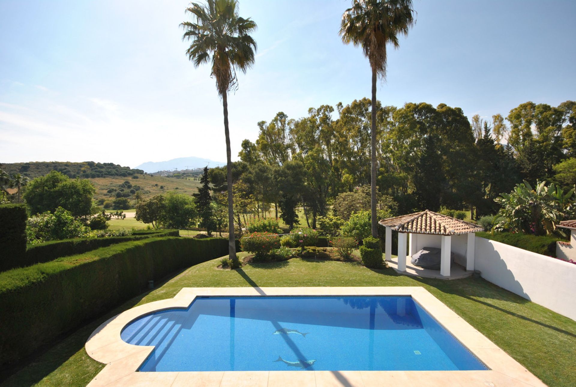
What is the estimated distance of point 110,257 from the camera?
1002 cm

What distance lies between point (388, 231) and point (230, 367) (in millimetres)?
11421

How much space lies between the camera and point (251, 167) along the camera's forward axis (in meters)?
35.8

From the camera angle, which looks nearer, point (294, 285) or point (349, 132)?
point (294, 285)

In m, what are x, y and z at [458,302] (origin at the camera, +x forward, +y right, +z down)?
(10.09, 6.10, 3.90)

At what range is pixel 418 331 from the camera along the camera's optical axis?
8.54 m

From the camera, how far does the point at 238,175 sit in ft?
134

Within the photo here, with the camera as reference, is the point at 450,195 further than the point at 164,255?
Yes

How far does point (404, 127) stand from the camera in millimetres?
30234

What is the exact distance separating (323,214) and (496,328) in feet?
91.4

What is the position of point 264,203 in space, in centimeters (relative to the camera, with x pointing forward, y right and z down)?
(3634, -303, 129)

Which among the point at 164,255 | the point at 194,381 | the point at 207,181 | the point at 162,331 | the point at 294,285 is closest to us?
the point at 194,381

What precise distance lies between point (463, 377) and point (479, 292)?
6246 mm

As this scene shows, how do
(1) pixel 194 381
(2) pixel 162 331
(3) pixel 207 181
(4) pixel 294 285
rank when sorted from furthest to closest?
1. (3) pixel 207 181
2. (4) pixel 294 285
3. (2) pixel 162 331
4. (1) pixel 194 381

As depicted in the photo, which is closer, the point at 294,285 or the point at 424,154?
the point at 294,285

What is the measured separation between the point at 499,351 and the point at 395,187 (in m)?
28.0

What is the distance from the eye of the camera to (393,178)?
2988 centimetres

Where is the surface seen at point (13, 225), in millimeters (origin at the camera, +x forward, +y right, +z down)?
(9219, -8964, 1044)

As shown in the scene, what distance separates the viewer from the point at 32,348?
6.78 m

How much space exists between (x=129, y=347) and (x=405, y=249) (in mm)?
11741

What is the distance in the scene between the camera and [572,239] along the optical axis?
10.7 meters

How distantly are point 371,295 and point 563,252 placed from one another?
25.1ft

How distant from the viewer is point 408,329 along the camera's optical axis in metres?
8.66
